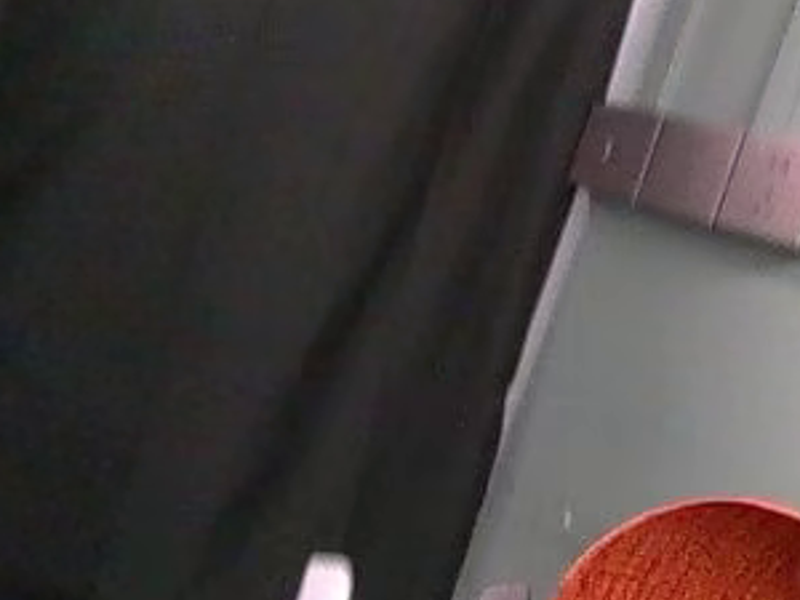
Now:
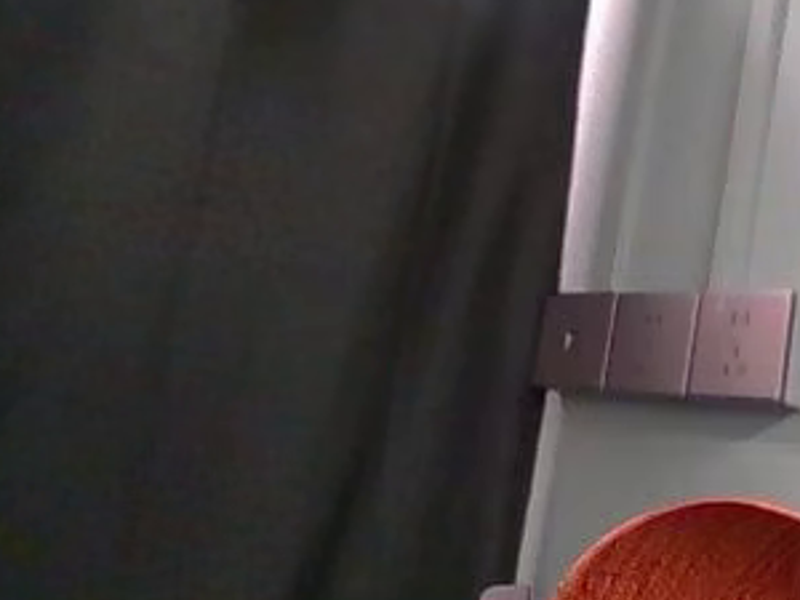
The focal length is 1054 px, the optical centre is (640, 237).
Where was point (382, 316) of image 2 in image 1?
[440, 94]
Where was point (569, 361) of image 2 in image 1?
[605, 169]
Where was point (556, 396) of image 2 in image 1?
[585, 193]
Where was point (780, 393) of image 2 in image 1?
out of view
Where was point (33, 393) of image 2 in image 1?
[113, 113]
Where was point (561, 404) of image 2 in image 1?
[589, 201]
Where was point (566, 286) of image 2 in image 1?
[613, 98]
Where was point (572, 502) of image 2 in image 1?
[584, 296]
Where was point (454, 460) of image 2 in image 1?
[484, 239]
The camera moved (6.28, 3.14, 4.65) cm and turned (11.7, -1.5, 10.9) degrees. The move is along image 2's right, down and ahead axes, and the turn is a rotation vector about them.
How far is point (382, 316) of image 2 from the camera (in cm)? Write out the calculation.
Same point in image 1: (440, 94)
Lens distortion: small
Without the rotation = (440, 94) rotated by (-11.7, 1.5, -10.9) degrees = (466, 347)
Shift in x = 466 − 382 = 84 px
Pixels from centre = 466 − 640 = -174 px
Depth = (focal length × move right − pixels from centre × move ahead) ÷ shift = (1054 × 6.28 − (-174) × 4.65) ÷ 84 = (6619.12 − (-809.1)) ÷ 84 = 7428.22 ÷ 84 = 88.4 cm
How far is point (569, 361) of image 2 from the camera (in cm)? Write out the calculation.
Same point in image 1: (605, 169)
Lens distortion: small
Without the rotation = (605, 169) rotated by (-11.7, 1.5, -10.9) degrees = (641, 389)
Shift in x = 641 − 569 = 72 px
Pixels from centre = 641 − 640 = 1 px
Depth = (focal length × move right − pixels from centre × move ahead) ÷ shift = (1054 × 6.28 − 1 × 4.65) ÷ 72 = (6619.12 − 4.65) ÷ 72 = 6614.47 ÷ 72 = 91.9 cm
